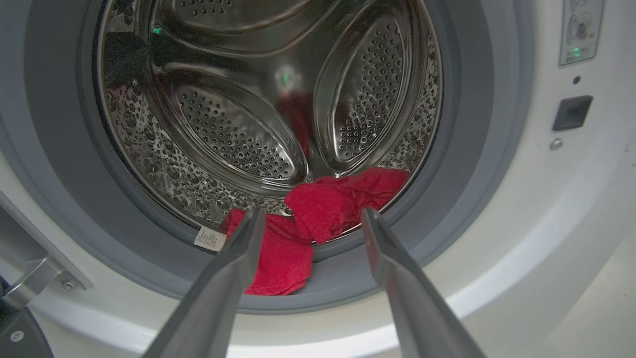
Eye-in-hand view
The front-to-back separation from the spot at 274,42 back to the drum @ 233,134 is 10 centimeters.
Straight-line distance, the spot at 513,210 to the drum @ 233,134: 47 centimeters.
In this image, the depth of the spot at 312,337 is roughly 24 centimeters.
In this image, the depth of the spot at 513,210 is roughly 16 centimeters.
The spot at 530,225 sits 17 centimeters from the camera.
The camera's distance to the spot at 462,228 comes out to 17 centimeters.
